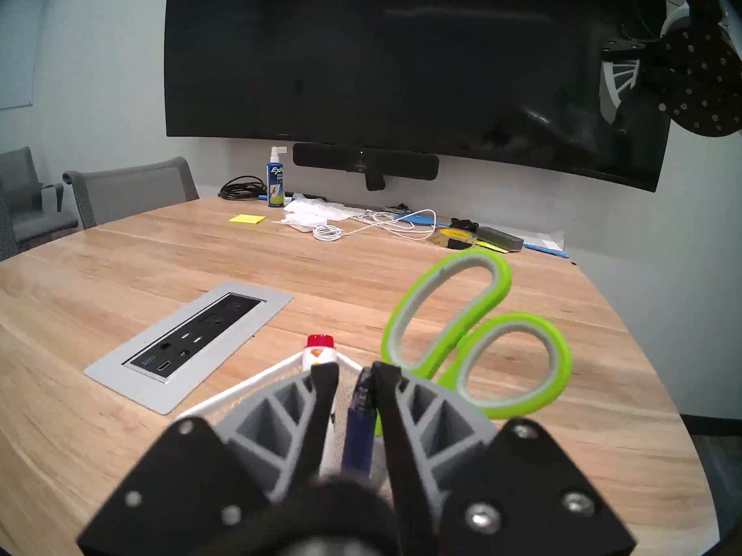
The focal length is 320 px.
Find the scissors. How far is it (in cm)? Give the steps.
Location: (456, 335)
Endpoints: (408, 290), (569, 378)
Span in pixels = √((569 − 408)² + (378 − 290)²) = 183 px
Real span ≈ 7.6 cm
Distance = focal length × real span ÷ span in pixels = 320 × 7.6 ÷ 183 = 13.3 cm
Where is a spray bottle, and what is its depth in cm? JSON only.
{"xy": [274, 169], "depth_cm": 98.1}
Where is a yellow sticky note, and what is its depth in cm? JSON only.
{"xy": [239, 218], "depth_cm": 85.3}
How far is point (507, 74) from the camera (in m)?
0.769
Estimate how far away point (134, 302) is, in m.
0.410
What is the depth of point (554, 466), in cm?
6.2
